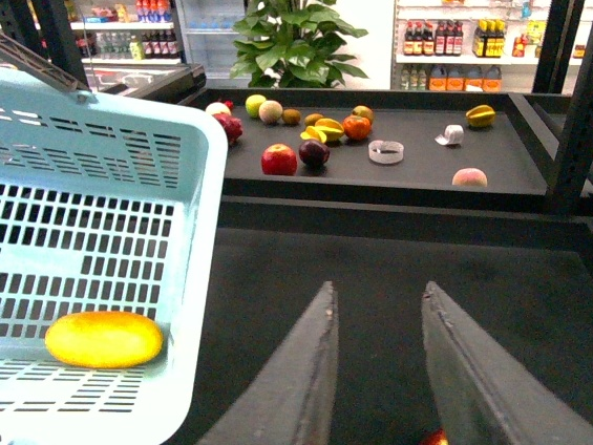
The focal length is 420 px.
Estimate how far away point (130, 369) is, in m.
0.445
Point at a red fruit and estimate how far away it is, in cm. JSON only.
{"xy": [278, 159], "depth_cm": 108.1}
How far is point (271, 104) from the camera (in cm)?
142.4
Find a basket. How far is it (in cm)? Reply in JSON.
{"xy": [110, 179], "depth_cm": 50.0}
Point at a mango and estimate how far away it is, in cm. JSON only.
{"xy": [103, 339], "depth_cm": 42.9}
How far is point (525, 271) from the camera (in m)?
0.763
